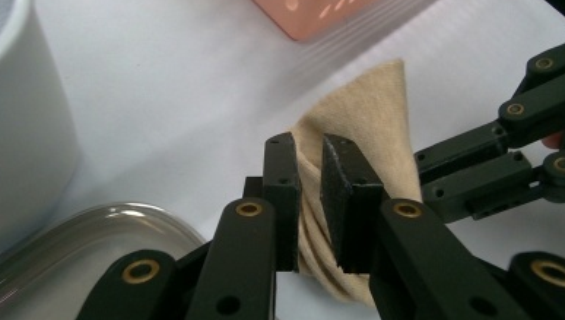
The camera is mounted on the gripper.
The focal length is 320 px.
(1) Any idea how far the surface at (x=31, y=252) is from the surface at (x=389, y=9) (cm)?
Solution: Approx. 26.1 cm
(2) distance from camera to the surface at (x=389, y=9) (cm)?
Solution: Approx. 24.2 cm
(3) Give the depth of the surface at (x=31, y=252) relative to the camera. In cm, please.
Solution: Approx. 10.5 cm
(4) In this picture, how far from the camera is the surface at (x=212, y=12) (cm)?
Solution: Approx. 18.0 cm
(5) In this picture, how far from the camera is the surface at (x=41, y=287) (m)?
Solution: Approx. 0.103 m
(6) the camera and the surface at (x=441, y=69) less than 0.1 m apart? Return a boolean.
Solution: False
